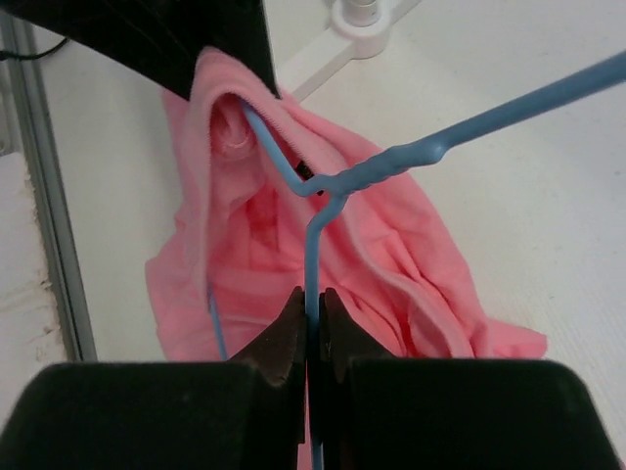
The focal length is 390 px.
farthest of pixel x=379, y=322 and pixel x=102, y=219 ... pixel x=102, y=219
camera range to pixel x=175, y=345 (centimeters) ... 27.2
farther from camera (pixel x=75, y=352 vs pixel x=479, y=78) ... pixel x=479, y=78
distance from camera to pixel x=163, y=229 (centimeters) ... 31.3
